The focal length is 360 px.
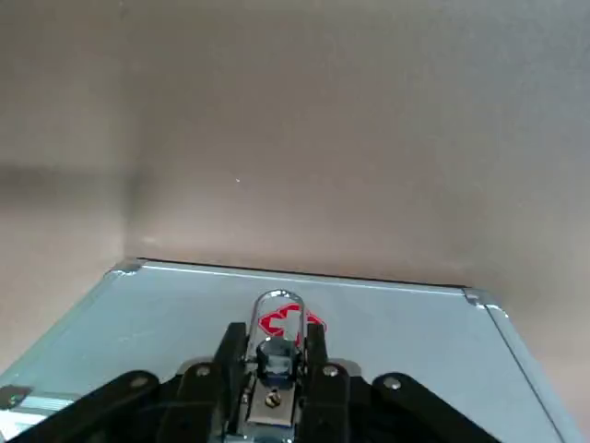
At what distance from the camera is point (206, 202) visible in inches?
8.66

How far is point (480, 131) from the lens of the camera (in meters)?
0.189

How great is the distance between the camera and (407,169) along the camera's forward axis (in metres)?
0.201

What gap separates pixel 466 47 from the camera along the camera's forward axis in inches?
6.77

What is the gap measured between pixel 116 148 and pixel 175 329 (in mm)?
112

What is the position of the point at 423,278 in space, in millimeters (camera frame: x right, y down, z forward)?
(82, 33, 231)

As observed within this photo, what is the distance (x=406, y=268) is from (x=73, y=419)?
190 millimetres

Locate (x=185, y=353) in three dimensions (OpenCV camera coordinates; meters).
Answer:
(-0.051, 0.059, 0.164)

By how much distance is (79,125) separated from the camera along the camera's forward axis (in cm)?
20.6

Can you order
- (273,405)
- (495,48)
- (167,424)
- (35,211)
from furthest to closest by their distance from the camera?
(35,211) > (495,48) > (273,405) > (167,424)

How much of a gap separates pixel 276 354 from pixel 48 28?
200 mm

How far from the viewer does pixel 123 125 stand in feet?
0.668

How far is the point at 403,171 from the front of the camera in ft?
0.662

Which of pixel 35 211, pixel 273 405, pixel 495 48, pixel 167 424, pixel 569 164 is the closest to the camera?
pixel 167 424

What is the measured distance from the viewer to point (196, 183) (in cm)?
21.5

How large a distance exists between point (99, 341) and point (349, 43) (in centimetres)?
18.8

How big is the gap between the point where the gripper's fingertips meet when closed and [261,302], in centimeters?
4.0

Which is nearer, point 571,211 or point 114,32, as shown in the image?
point 114,32

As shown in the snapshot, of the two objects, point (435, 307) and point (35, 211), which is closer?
point (435, 307)

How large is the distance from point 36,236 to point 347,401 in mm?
245

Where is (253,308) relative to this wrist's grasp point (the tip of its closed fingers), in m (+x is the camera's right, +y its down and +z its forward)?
(-0.016, -0.006, 0.040)

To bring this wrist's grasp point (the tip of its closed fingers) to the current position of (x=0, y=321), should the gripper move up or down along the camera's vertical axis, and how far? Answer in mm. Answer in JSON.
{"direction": "down", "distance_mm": 23}

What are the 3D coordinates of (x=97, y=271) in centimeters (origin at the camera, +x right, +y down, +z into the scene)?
(-14.0, 3.2, 24.9)

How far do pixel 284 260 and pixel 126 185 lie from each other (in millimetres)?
109

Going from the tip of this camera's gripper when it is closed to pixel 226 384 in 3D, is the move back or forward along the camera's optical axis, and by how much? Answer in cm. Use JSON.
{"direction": "back", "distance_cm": 4.3}

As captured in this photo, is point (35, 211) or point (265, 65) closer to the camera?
point (265, 65)

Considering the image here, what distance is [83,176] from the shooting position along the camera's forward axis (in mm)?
220
